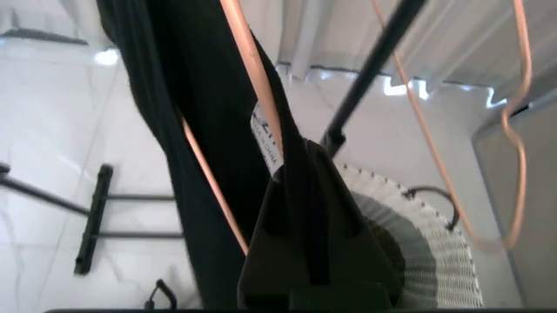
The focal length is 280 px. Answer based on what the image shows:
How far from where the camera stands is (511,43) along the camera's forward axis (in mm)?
1212

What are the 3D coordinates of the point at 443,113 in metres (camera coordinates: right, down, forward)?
(0.844, -0.226, 1.411)

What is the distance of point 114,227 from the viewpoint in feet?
3.464

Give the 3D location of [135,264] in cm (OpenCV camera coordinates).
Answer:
(-51.0, 38.6, 101.4)

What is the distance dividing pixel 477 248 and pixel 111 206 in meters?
1.489

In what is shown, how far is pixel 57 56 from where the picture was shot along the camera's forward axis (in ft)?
4.310

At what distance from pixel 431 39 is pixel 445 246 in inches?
34.13

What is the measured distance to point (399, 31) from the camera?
280 millimetres

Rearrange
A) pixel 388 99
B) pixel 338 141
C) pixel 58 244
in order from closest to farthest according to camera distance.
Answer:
pixel 338 141 < pixel 58 244 < pixel 388 99

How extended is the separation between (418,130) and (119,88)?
142.1 centimetres

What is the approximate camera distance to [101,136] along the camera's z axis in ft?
3.914

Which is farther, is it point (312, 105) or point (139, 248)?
point (312, 105)

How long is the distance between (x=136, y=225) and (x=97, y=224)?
0.133 metres

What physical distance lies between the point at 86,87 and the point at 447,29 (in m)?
1.580

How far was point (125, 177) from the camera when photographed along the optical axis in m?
1.133

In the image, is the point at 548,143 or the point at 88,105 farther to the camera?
the point at 88,105

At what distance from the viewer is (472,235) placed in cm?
113.1

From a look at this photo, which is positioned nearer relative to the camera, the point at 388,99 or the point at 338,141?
the point at 338,141

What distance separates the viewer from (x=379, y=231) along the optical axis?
3.255ft

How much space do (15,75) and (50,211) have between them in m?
0.697

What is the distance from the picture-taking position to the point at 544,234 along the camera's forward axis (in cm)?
103.5

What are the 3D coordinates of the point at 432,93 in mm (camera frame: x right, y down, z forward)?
(811, -335, 1446)

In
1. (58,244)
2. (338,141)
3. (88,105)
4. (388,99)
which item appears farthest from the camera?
(388,99)
